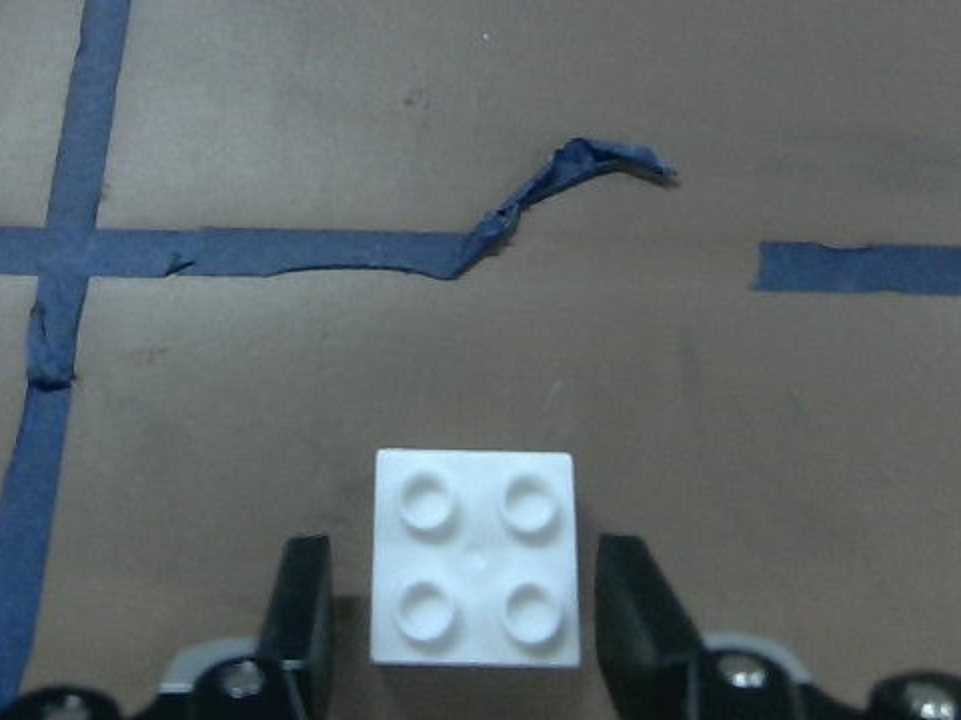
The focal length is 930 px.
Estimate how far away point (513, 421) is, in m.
0.172
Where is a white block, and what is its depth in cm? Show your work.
Pixel: (473, 527)
Opposite edges: (475, 665), (478, 453)
Apparent size = √((478 − 475)² + (665 − 453)²) = 212 px
Physical size ≈ 3.1 cm
Distance = focal length × physical size / apparent size = 930 × 3.1 / 212 = 13.6 cm
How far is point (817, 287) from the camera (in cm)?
18.0
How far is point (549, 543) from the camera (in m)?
0.145
